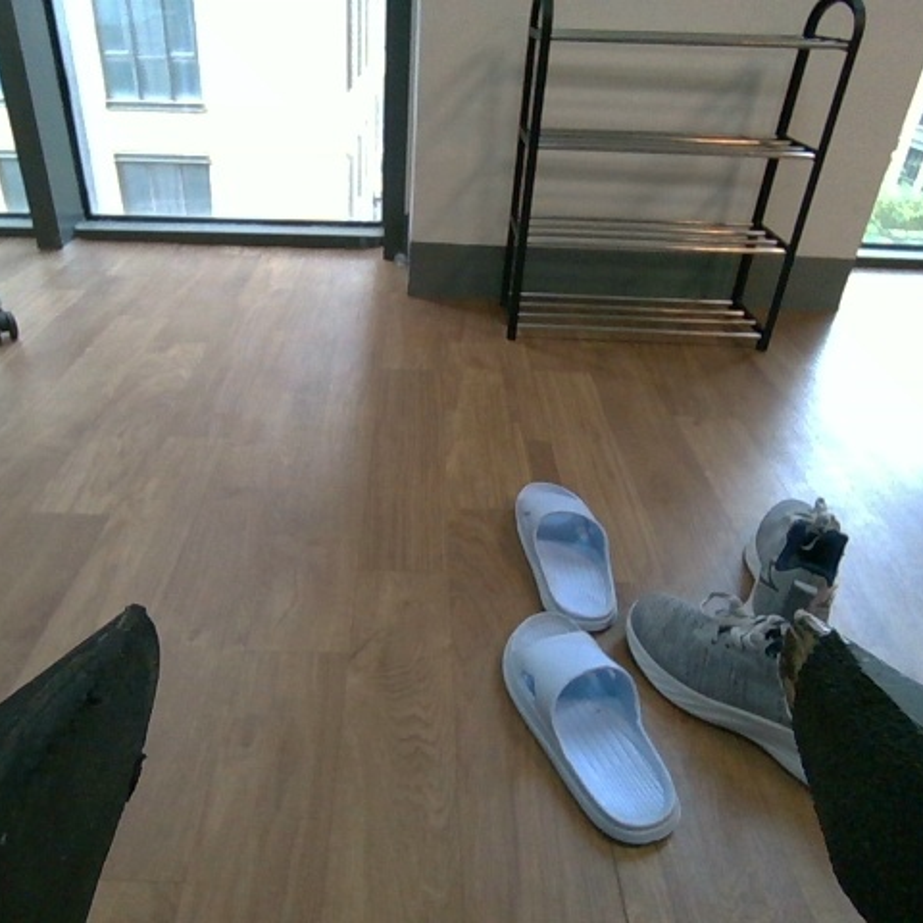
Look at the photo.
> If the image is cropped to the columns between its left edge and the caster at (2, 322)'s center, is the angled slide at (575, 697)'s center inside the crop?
no
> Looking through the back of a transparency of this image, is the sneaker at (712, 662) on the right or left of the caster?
left
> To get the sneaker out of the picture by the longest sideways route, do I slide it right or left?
left
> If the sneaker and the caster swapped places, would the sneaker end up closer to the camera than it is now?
no
